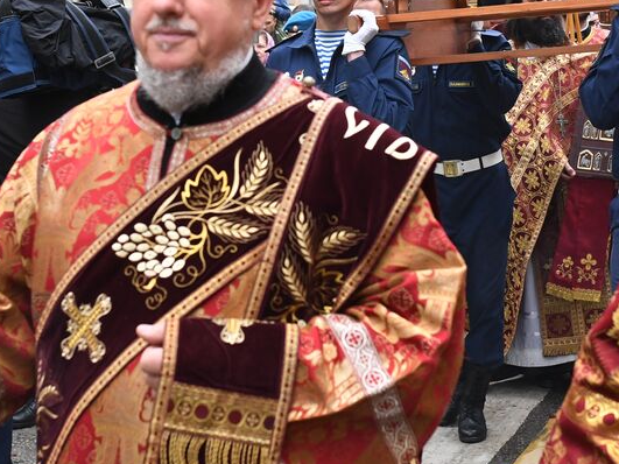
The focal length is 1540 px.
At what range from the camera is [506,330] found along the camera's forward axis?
8.25 meters

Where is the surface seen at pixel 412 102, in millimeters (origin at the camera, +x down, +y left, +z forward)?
(-596, -470, 7029)

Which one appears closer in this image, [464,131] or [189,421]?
[189,421]

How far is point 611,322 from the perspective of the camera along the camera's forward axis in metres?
2.69

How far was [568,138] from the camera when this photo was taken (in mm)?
8339

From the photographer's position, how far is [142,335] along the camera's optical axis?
2.85m

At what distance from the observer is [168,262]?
2.98m

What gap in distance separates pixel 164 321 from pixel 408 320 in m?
0.46

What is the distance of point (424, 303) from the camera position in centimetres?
294

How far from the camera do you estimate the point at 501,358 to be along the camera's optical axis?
294 inches

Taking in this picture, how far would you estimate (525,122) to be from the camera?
8.42 metres

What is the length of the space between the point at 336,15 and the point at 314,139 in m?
4.40

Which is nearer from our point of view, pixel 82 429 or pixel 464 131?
pixel 82 429

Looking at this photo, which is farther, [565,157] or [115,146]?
[565,157]

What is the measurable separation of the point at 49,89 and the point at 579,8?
7.06 ft

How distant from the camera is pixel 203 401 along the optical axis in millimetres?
2829

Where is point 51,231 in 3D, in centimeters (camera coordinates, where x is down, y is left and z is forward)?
(0, 51, 310)

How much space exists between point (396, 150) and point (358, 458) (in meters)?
0.61

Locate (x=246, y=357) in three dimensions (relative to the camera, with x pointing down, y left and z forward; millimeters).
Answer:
(228, 114, 2827)

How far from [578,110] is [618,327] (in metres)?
5.74

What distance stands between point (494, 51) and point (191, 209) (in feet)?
11.5
